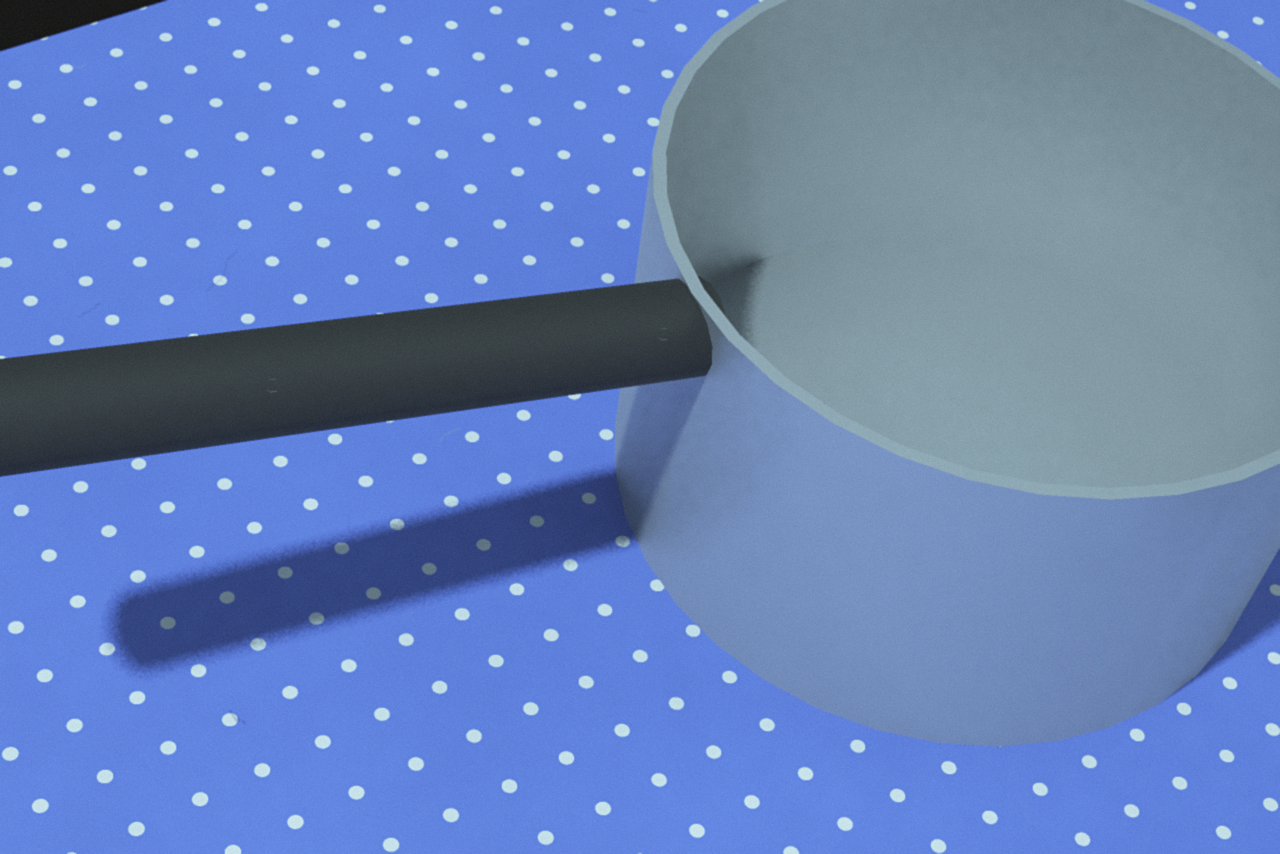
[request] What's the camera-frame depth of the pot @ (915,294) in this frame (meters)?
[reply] 0.655 metres
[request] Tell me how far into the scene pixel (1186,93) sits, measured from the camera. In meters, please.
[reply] 0.608 metres
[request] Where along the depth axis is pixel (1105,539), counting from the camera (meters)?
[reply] 0.506 metres
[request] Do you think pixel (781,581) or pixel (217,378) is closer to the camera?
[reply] pixel (217,378)
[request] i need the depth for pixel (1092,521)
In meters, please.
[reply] 0.500 metres
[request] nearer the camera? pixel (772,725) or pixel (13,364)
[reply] pixel (13,364)
